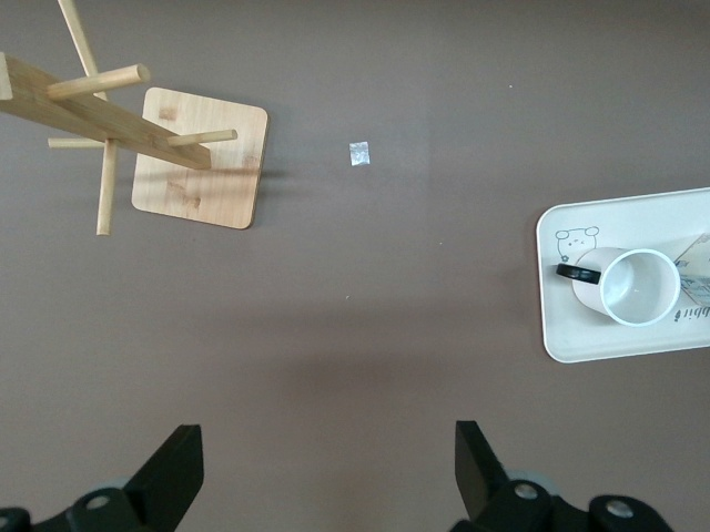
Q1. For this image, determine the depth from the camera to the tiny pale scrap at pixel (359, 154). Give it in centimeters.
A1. 57.1 cm

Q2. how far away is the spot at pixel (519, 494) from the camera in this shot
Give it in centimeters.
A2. 10.3 cm

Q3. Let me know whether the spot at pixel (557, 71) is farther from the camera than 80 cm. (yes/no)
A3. no

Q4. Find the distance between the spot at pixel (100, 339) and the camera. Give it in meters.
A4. 0.600 m

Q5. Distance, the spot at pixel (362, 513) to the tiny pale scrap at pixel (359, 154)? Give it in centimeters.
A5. 51.6 cm

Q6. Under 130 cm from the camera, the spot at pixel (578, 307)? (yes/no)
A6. yes

